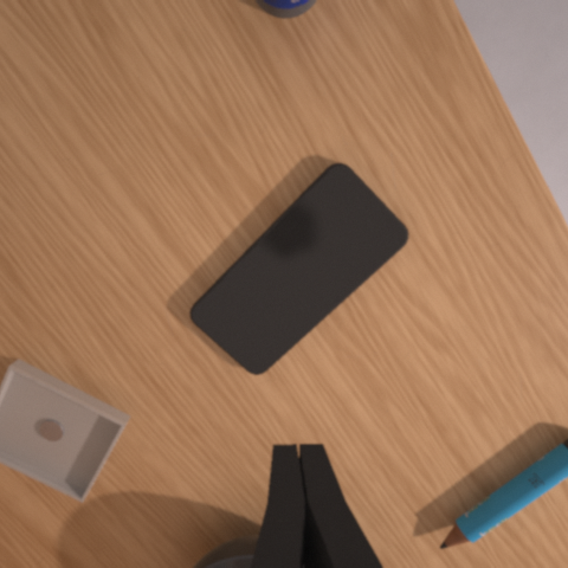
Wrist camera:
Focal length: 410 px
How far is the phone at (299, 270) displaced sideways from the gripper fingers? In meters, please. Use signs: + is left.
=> -0.018
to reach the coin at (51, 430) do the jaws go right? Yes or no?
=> no
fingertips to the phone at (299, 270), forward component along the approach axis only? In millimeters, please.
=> 166
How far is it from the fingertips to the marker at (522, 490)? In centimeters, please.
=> 27.4
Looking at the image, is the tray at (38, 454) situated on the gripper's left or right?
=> left
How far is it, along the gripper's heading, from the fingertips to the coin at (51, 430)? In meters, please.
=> 0.177
